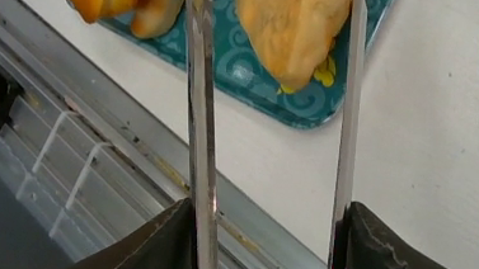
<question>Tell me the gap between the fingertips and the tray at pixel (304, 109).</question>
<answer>174 millimetres</answer>
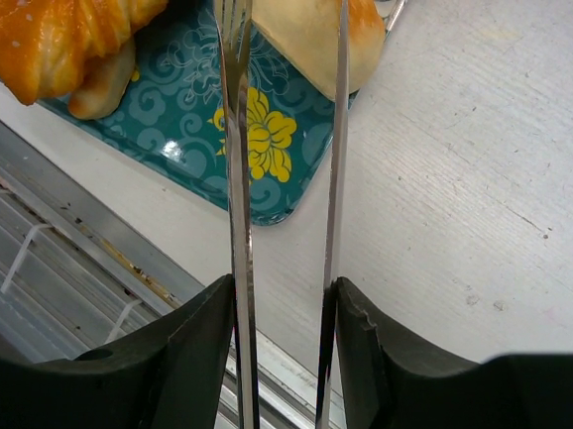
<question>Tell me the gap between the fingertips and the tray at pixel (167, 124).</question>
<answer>175 millimetres</answer>
